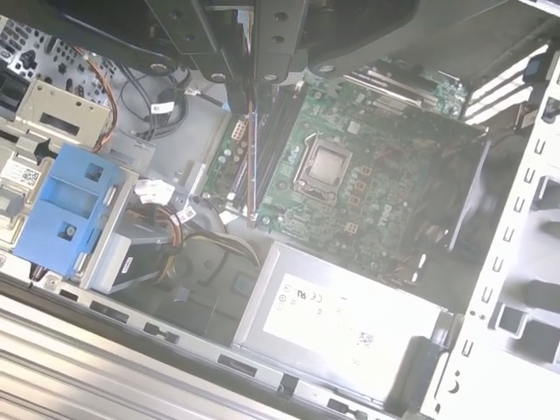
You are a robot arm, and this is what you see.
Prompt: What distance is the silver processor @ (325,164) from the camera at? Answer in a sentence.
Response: Relative to the camera, the silver processor @ (325,164) sits at a depth of 389 millimetres.

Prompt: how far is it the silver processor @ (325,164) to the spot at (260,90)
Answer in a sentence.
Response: The segment joining the silver processor @ (325,164) and the spot at (260,90) has a length of 259 millimetres.

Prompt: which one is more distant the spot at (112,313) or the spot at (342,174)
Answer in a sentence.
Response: Of the spot at (112,313) and the spot at (342,174), the one with the larger depth is the spot at (342,174).

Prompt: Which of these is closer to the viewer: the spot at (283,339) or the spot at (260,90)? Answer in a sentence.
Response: Between the spot at (283,339) and the spot at (260,90), the one closer to the camera is the spot at (260,90).

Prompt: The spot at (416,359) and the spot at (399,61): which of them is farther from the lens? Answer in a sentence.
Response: Comparing how far the spot at (416,359) and the spot at (399,61) are from the camera, the farther is the spot at (399,61).

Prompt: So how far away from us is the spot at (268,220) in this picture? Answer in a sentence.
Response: The estimated depth of the spot at (268,220) from the camera is 386 millimetres.

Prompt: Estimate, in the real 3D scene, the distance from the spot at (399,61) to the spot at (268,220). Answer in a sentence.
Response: Measured in 3D, the distance from the spot at (399,61) to the spot at (268,220) is 244 millimetres.

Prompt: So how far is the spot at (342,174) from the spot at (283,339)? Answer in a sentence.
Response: The spot at (342,174) and the spot at (283,339) are 208 millimetres apart.

